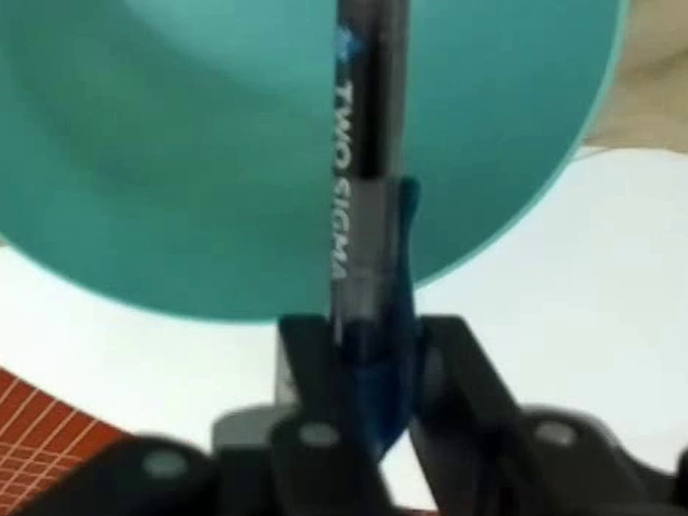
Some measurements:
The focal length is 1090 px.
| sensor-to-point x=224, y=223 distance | 12.7 inches. |
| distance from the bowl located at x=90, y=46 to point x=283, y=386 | 7.1 inches. |
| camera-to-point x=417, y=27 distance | 12.0 inches. |
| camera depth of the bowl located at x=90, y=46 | 12.1 inches. |
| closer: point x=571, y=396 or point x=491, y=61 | Point x=491, y=61. |
